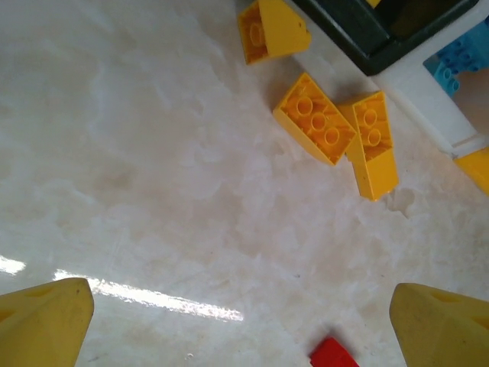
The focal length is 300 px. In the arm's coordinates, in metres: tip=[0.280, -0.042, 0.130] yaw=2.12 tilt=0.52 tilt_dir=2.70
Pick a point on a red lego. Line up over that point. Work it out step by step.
Red lego: pixel (328, 355)
Spot straight below the gripper: (164, 208)
Offset right in the picture: about 0.139 m
Offset up in the picture: about -0.148 m
Picture right, in the arm's axes = (cos(yaw), sin(yaw)) = (cos(2.12), sin(2.12)) = (-0.522, 0.853)
Picture up, in the arm's axes = (-sin(yaw), cos(yaw)) = (-0.853, -0.522)
Move = offset right * picture right + offset up * picture up = 0.139 * (-0.522, 0.853) + (-0.148) * (-0.853, -0.522) = (0.054, 0.196) m
Goal = tip + move = (0.280, -0.042) + (0.054, 0.196) = (0.334, 0.154) m
Distance to move = sqrt(0.054^2 + 0.196^2) = 0.203 m
Already lined up (within 0.02 m)? 0.203 >= 0.02, so no
